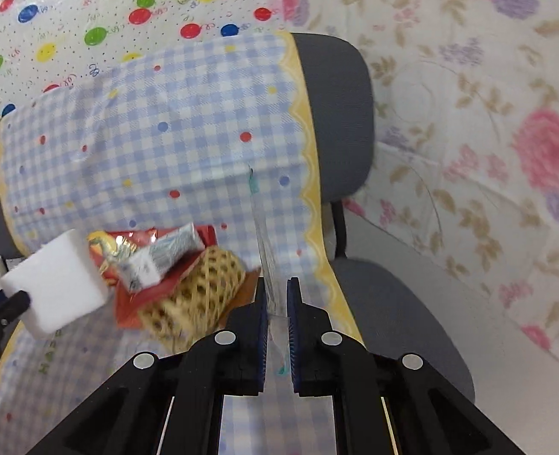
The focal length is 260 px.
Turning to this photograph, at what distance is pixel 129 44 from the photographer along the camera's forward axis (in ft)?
1.298

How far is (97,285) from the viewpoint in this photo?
17.7cm

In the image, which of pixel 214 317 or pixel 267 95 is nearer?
pixel 214 317

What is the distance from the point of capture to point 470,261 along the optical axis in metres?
0.364

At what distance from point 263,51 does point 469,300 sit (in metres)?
0.544

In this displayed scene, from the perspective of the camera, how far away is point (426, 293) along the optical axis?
47.9 centimetres

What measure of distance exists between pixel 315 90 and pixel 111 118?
0.297m

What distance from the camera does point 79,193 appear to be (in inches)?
12.10

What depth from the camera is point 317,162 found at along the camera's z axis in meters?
0.366

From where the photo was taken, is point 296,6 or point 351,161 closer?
point 351,161

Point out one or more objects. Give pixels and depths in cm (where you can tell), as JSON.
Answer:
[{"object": "woven straw basket", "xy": [197, 294], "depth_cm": 26.3}, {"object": "red wrapper", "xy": [125, 243], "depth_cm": 35.5}, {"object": "grey office chair", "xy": [338, 101], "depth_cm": 34.2}, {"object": "blue checked cloth", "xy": [171, 135], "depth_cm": 32.6}, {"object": "milk carton", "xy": [162, 257], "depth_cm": 26.9}, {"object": "clear plastic snack bag", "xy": [267, 242]}]

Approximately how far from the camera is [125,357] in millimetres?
252

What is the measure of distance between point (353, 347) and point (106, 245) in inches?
15.76

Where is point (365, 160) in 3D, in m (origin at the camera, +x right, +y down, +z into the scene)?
(0.130, -0.101, 0.377)

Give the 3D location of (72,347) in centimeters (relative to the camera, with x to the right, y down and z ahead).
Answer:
(-28.6, 16.9, 25.2)

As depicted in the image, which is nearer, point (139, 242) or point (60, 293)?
point (60, 293)

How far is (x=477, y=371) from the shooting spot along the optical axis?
1.218 feet

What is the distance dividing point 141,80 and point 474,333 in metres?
0.716
